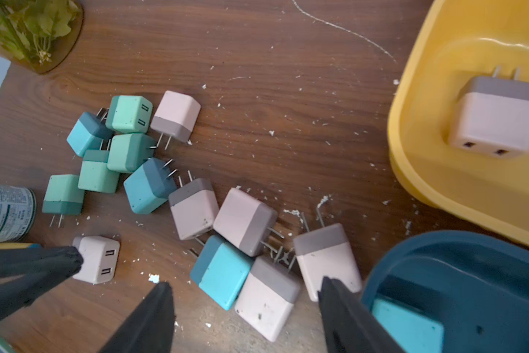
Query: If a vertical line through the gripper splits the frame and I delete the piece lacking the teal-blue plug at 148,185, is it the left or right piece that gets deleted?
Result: Right
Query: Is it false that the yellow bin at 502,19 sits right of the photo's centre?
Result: No
